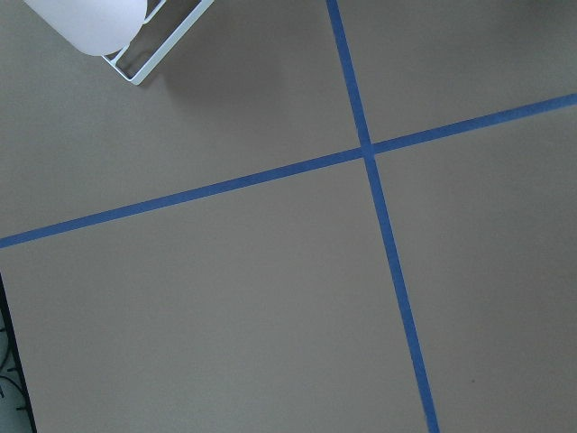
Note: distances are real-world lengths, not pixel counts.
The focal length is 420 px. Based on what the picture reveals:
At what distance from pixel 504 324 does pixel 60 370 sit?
43.9 cm

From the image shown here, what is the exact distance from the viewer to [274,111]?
0.402 meters

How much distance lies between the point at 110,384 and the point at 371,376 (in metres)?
0.262

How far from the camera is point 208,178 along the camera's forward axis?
411mm

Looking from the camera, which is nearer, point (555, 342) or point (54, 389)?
point (555, 342)

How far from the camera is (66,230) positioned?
0.430m

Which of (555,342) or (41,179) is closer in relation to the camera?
(555,342)

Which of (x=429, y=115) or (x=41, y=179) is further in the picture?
(x=41, y=179)

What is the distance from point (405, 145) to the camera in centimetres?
38.8

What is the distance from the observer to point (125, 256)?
0.422 meters

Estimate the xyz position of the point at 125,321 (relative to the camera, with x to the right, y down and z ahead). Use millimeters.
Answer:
(-165, 103, 423)

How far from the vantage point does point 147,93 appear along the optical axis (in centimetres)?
41.7

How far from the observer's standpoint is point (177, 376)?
0.418 meters

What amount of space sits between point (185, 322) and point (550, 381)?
343 millimetres

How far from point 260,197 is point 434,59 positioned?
8.06 inches

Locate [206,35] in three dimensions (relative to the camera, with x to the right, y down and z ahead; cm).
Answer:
(-8.0, -17.9, 40.9)

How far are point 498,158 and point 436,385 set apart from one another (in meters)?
0.215

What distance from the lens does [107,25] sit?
0.991 feet

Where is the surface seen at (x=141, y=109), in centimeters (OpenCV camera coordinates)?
(-14.7, -10.9, 41.8)

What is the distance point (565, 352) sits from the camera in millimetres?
374

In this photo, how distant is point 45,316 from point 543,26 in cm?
55.4
